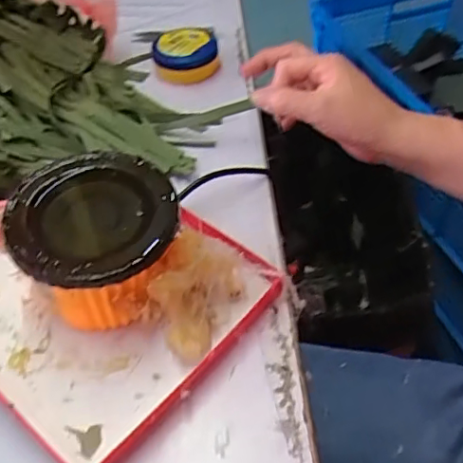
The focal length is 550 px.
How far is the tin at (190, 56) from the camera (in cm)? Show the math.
Edge pixels: (150, 53), (219, 53)
True span ≈ 7.6 cm
Span in the image = 219 − 150 = 69 px
Distance = focal length × true span ÷ span in the image = 550 × 7.6 ÷ 69 = 60.6 cm
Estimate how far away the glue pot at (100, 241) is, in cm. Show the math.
Edge pixels: (0, 226), (179, 224)
True span ≈ 12.6 cm
Span in the image = √((179 − 0)² + (226 − 224)²) = 179 px
Distance = focal length × true span ÷ span in the image = 550 × 12.6 ÷ 179 = 38.7 cm
